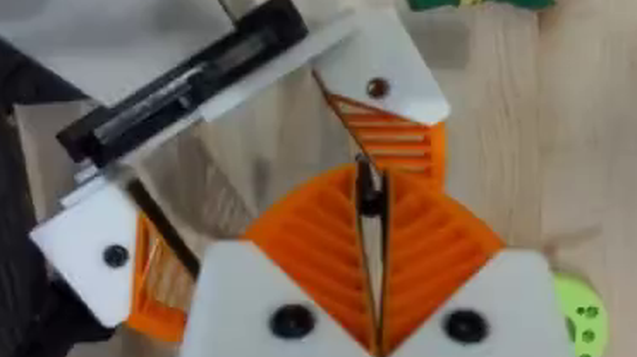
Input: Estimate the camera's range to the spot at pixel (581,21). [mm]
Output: Approx. 426 mm.
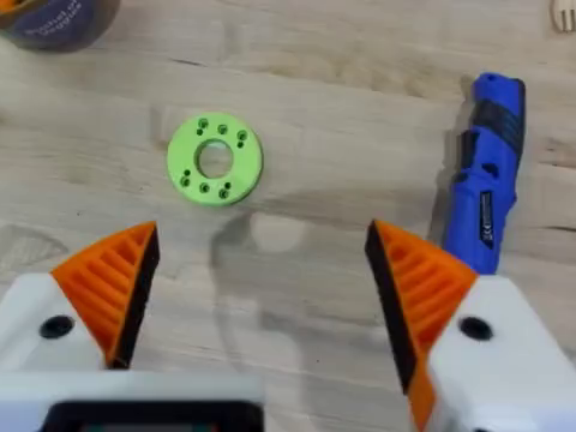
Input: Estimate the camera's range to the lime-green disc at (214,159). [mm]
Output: Approx. 424 mm.
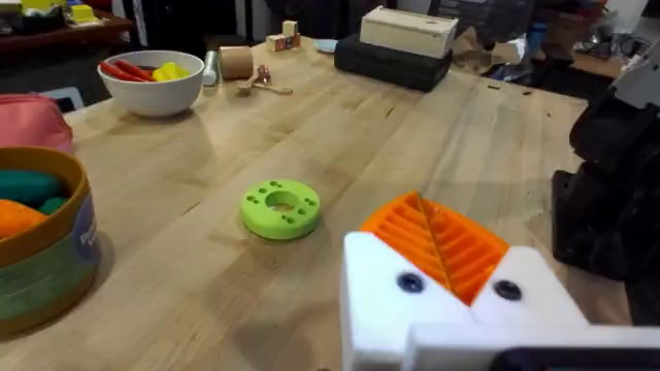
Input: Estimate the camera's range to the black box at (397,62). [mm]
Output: Approx. 779 mm.
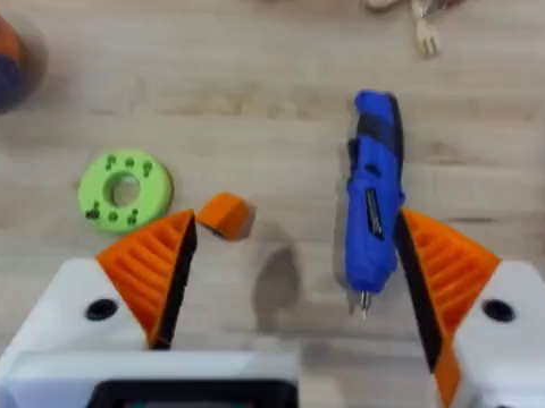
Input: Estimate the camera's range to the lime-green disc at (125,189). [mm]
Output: Approx. 440 mm.
